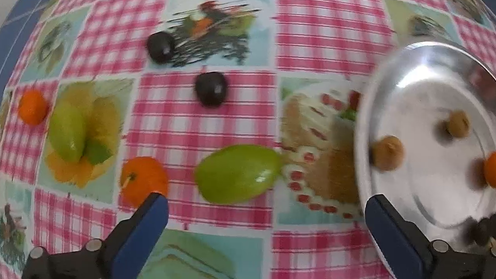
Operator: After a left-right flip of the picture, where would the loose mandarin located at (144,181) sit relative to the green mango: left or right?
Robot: right
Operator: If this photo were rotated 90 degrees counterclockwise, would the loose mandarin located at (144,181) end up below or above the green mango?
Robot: below
